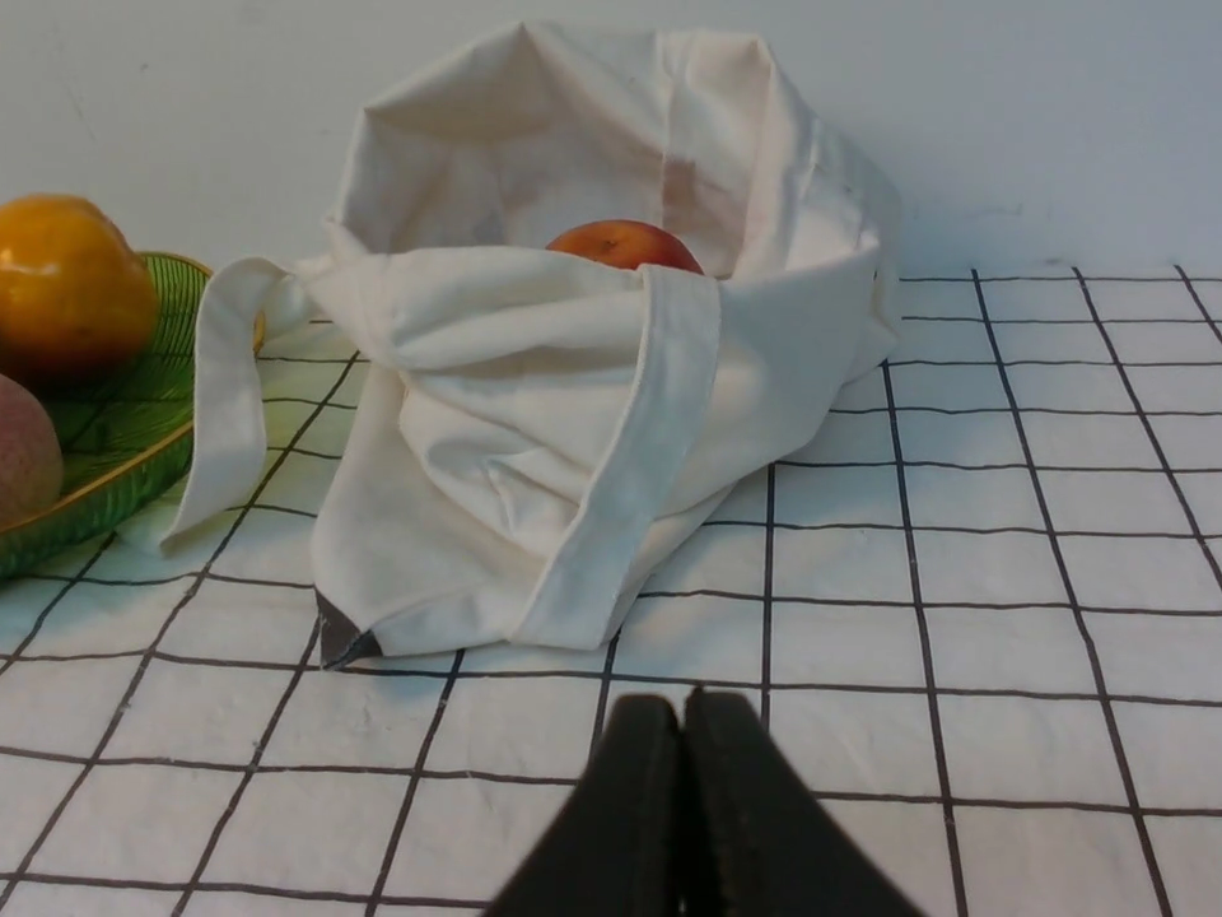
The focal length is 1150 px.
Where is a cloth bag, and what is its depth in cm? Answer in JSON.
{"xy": [555, 419], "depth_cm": 37.4}
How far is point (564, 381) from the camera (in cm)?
37.4
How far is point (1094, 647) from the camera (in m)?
0.373
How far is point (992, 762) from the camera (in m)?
0.335
